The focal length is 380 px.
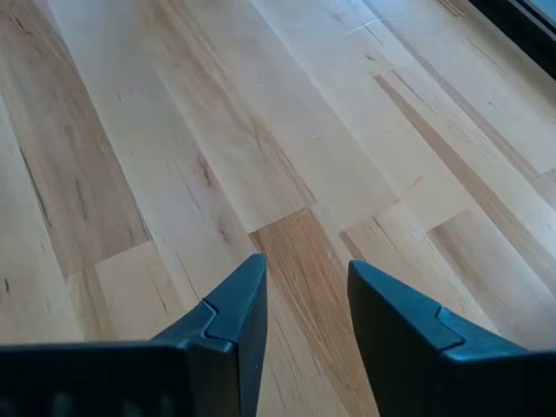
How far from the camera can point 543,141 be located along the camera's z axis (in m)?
0.26

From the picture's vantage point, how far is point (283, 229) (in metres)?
0.20

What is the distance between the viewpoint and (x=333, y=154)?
229 millimetres

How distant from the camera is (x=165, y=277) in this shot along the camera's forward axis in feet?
0.60

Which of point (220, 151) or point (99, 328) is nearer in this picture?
point (99, 328)

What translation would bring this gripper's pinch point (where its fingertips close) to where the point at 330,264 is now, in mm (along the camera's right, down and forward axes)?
(16, 11, 87)

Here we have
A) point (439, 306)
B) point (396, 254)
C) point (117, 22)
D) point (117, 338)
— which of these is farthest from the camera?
point (117, 22)

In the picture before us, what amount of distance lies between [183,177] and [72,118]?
0.249 ft

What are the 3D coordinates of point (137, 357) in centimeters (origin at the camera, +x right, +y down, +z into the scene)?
(-1.3, 1.4, 3.6)

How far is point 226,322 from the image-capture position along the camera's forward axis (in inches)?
2.63

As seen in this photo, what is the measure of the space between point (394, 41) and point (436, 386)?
28.3 cm

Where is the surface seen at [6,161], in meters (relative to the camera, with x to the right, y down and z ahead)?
(-0.145, -0.025, 0.200)

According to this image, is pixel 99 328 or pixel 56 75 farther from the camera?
pixel 56 75

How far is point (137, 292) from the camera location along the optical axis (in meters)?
0.18

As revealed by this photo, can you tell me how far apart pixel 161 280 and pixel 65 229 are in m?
0.06

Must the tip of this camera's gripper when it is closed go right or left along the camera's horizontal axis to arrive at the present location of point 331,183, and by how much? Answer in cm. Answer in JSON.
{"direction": "right", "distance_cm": 2.0}

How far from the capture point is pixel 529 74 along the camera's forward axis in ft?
0.94

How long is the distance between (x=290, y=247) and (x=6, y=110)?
180mm

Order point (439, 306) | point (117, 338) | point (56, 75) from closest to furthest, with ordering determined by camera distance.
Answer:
point (439, 306)
point (117, 338)
point (56, 75)

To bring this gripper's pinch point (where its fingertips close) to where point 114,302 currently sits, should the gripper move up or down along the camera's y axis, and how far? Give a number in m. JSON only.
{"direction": "down", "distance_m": 0.025}

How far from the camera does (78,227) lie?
0.19 meters

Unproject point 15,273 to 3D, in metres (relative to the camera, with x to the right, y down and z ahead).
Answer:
(-0.122, 0.030, 0.174)

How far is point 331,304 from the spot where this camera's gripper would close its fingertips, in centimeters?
8.4

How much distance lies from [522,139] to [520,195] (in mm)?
48

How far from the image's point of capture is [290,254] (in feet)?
0.64

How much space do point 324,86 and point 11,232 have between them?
20.1cm

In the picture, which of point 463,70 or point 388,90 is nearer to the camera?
point 388,90
